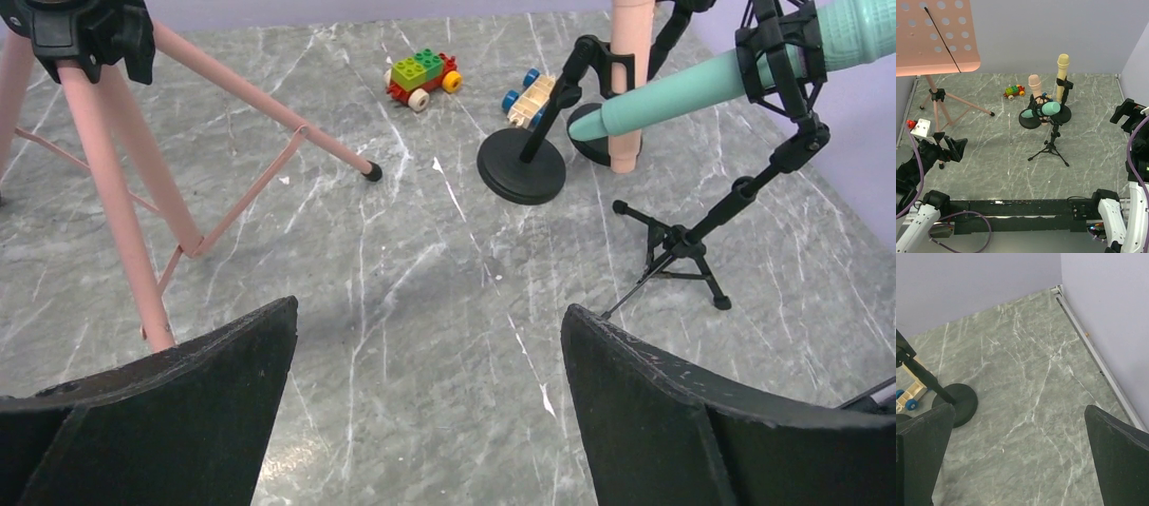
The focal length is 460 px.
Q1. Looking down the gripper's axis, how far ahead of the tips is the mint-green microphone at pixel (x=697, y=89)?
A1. ~20.9 centimetres

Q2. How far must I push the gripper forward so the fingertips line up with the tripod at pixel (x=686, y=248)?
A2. ~21.7 centimetres

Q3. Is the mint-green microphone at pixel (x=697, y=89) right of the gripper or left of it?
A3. right

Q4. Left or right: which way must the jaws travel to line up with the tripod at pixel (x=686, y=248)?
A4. right

